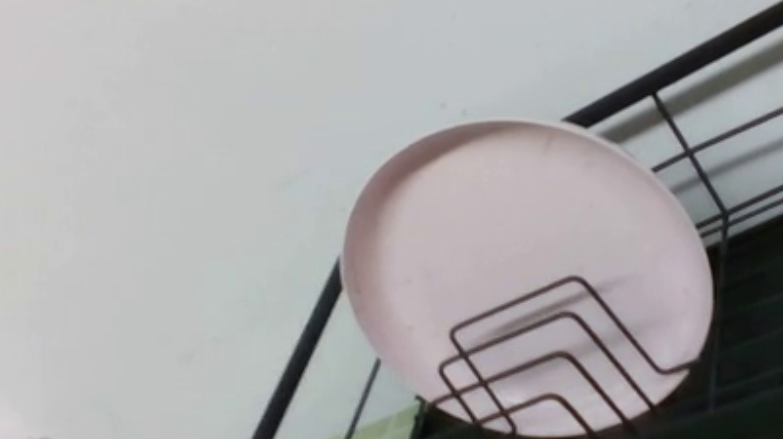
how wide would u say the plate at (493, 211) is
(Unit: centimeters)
Probably around 19.3 cm.
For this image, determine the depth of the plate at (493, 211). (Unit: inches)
23.1 in from the camera.
